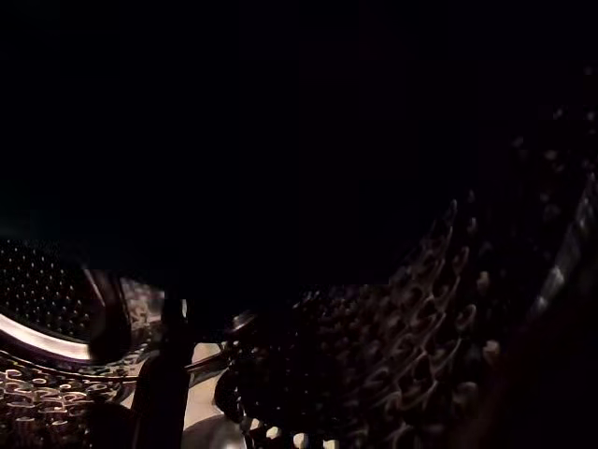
### Which is farther out, the spot at (451,357) or the spot at (332,285)?
The spot at (332,285)

### Kindly provide the distance between the spot at (317,313) and the spot at (68,246).
Approximately 82 mm

### Give the range difference of the spot at (317,313) relative to the spot at (455,399).
Approximately 46 mm

### Report the depth value at the spot at (68,246).
Approximately 82 mm

### Can you tell how far the spot at (398,282) is from the camera?
Approximately 91 mm

### Could you work out the distance between the spot at (455,399) and the spot at (398,282)?
Approximately 36 mm

### What's the camera depth reading for the spot at (396,418)?
Approximately 72 mm

